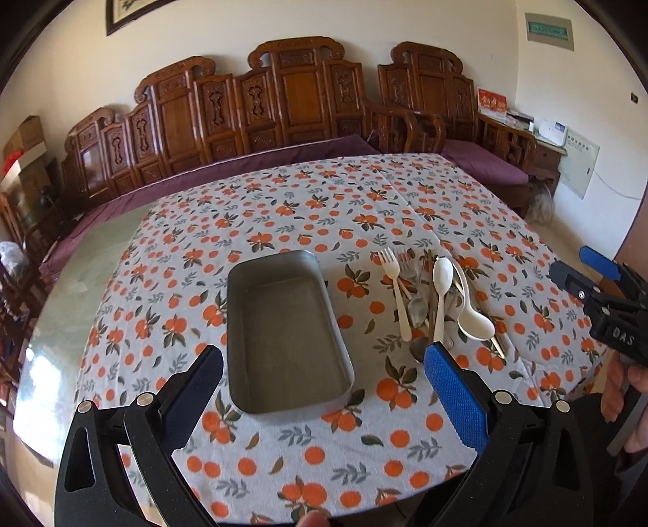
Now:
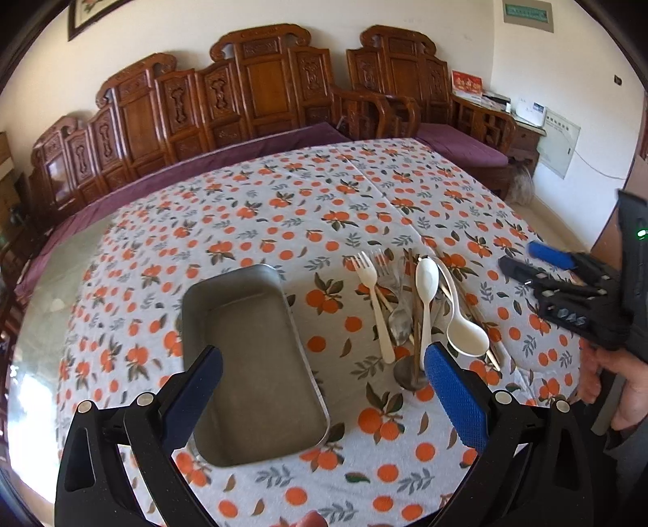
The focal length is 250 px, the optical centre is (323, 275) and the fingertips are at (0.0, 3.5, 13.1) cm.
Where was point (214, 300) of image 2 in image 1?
[257, 279]
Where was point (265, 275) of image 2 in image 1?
[305, 261]
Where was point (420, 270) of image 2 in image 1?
[437, 268]
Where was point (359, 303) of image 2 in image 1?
[383, 291]
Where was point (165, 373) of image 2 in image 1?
[202, 340]
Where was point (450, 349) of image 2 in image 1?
[460, 335]
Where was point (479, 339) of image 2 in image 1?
[487, 327]
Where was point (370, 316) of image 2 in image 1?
[392, 302]
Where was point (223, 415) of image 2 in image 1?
[256, 377]
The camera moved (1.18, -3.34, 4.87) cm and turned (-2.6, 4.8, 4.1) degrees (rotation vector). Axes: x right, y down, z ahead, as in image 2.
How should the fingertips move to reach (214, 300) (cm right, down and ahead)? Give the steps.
In image 1: (257, 279)
Lens distortion: small
With the camera's turn undone = (257, 279) rotated by (2.6, -4.8, -4.1) degrees = (234, 273)
Disparity in y = 273 − 300 = -27 px
Pixels from centre = 273 − 275 = -2 px
Depth = (focal length × move down − pixels from centre × move ahead) / disparity = (250 × (-3.34) − (-2) × 4.87) / (-27) = (-835 − (-9.74)) / (-27) = -825.26 / (-27) = 30.6 cm
Right of the camera ≈ -14.4 cm
Down from the camera ≈ 3.3 cm
From the fingertips = (right, down, depth) − fingertips = (-14.4, 3.3, 30.6) − (0.0, 3.5, 13.1) = (-14.4, -0.2, 17.5) cm
Would closing now pinch that exact spot? no
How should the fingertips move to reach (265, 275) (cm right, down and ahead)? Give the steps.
In image 1: (305, 261)
Lens distortion: small
With the camera's turn undone = (305, 261) rotated by (2.6, -4.8, -4.1) degrees = (282, 251)
Disparity in y = 251 − 275 = -24 px
Pixels from centre = 251 − 275 = -24 px
Depth = (focal length × move down − pixels from centre × move ahead) / disparity = (250 × (-3.34) − (-24) × 4.87) / (-24) = (-835 − (-116.88)) / (-24) = -718.12 / (-24) = 29.9 cm
Right of the camera ≈ -7.2 cm
Down from the camera ≈ 0.0 cm
From the fingertips = (right, down, depth) − fingertips = (-7.2, 0.0, 29.9) − (0.0, 3.5, 13.1) = (-7.2, -3.5, 16.8) cm
Would closing now pinch that exact spot? no
